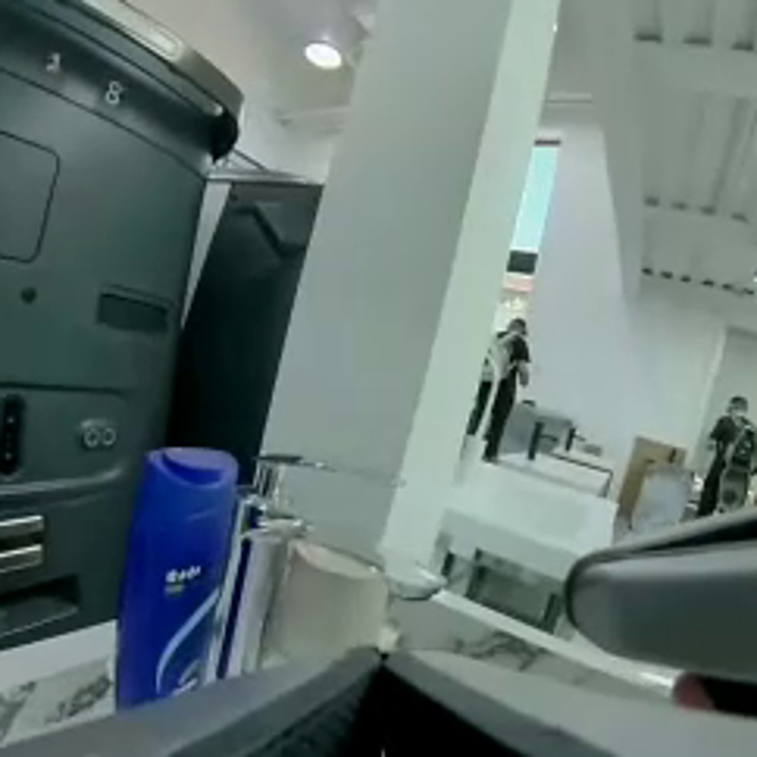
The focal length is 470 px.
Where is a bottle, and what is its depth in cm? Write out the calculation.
Location: (179, 570)
Edges: (126, 574), (223, 586)
Span in the image = sqrt((223 - 126)**2 + (586 - 574)**2) = 98 px
Real span ~ 4.3 cm
Depth = focal length * real span / span in the image = 470 * 4.3 / 98 = 20.6 cm
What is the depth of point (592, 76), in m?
1.89
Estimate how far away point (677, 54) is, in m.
1.71
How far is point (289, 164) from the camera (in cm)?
647.4
